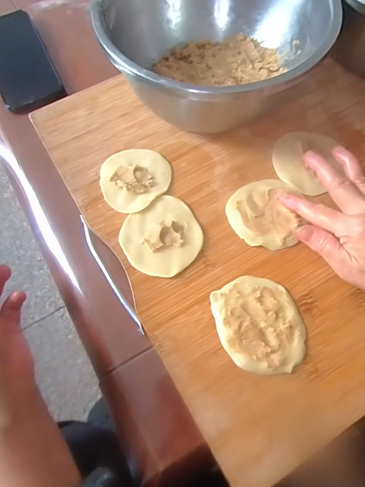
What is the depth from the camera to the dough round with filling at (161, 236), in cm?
33.3
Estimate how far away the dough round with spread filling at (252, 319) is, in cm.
30.2
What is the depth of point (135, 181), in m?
0.355
